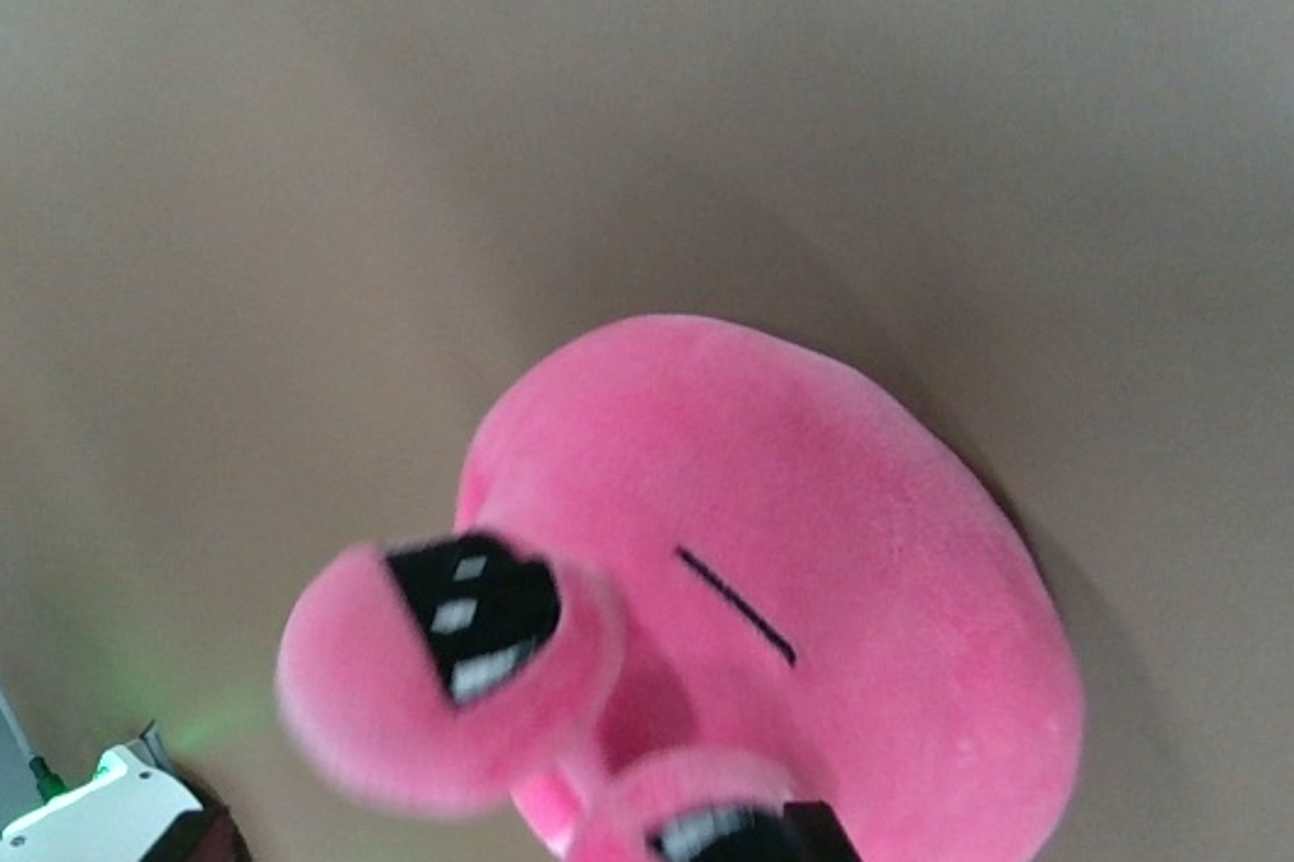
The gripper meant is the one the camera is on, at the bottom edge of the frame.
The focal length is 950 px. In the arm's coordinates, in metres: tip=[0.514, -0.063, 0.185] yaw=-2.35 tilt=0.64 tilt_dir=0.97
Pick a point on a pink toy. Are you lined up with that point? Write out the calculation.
Pink toy: at (719, 597)
Where the gripper would land if lowered vertically: (628, 732)
Error right in the image ≈ 0.005 m
Error up in the image ≈ 0.022 m
Image right, in the arm's axes = (cos(yaw), sin(yaw)) = (cos(-2.35), sin(-2.35)) = (-0.703, -0.711)
Image up, in the arm's axes = (-sin(yaw), cos(yaw)) = (0.711, -0.703)
Move = error right × image right + error up × image up = 0.005 × (-0.703, -0.711) + 0.022 × (0.711, -0.703) = (0.012, -0.019) m
Goal = tip + move = (0.514, -0.063) + (0.012, -0.019) = (0.526, -0.082) m
Length of the move = √(0.012² + (-0.019)²) = 0.022 m
Lined up (within 0.02 m)? 0.022 ≥ 0.02, so no
